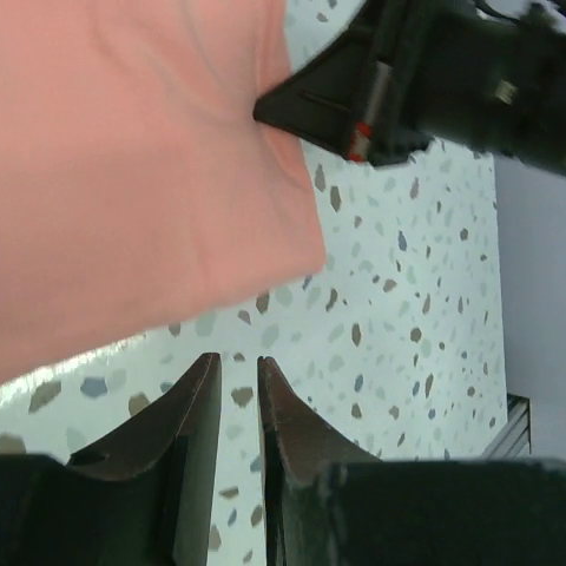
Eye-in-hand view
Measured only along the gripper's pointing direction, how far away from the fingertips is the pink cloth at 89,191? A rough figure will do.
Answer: 0.11m
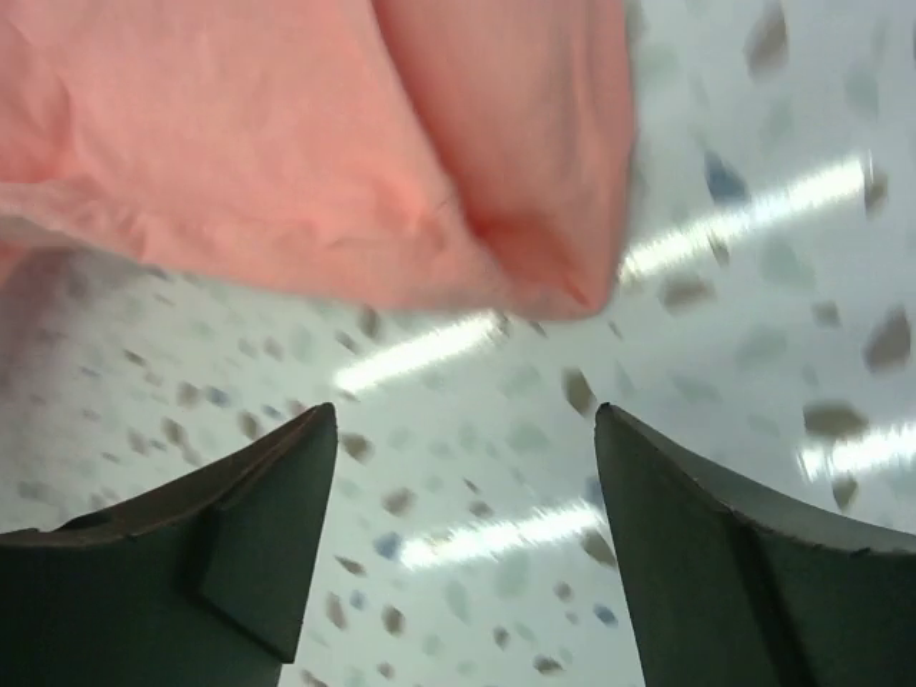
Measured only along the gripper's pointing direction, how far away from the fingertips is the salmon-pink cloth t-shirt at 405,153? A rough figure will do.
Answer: 0.15m
